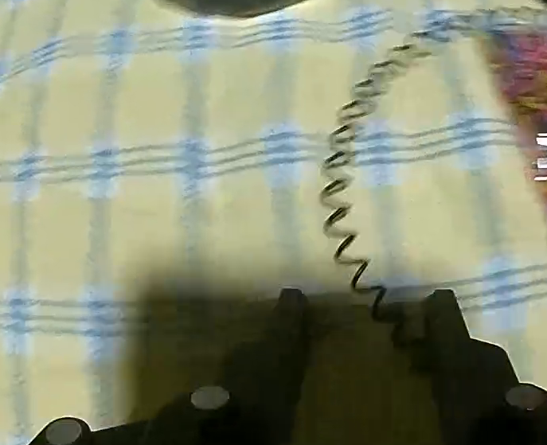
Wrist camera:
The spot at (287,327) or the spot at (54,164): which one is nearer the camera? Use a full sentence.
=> Between the spot at (287,327) and the spot at (54,164), the lens is nearest to the spot at (287,327).
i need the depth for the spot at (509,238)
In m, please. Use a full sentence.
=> The estimated depth of the spot at (509,238) from the camera is 0.125 m.
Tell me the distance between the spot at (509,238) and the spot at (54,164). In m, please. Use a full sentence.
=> distance from the spot at (509,238) to the spot at (54,164) is roughly 0.139 m
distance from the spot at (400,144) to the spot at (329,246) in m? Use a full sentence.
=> The Euclidean distance from the spot at (400,144) to the spot at (329,246) measures 0.037 m.
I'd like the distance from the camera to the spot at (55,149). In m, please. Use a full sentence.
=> Along the camera's viewing axis, the spot at (55,149) is 0.148 m out.
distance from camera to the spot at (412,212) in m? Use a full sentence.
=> The spot at (412,212) sits 0.131 m from the camera.
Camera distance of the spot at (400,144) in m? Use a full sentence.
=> The spot at (400,144) sits 0.138 m from the camera.
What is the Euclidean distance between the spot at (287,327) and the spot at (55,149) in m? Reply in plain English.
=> Straight-line distance, the spot at (287,327) to the spot at (55,149): 0.096 m.
